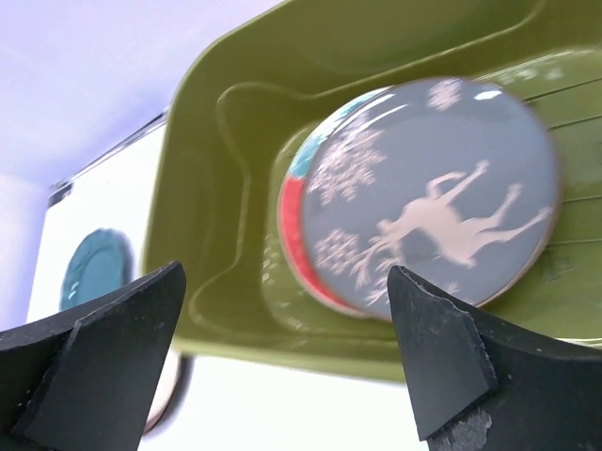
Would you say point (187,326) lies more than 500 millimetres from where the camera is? no
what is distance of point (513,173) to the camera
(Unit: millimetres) Somewhere near 265 millimetres.
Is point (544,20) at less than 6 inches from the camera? no
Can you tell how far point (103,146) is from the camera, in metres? About 0.799 metres from the camera.
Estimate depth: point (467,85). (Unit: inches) The camera is 11.8 inches from point (467,85).
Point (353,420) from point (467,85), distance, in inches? Approximately 12.3 inches.
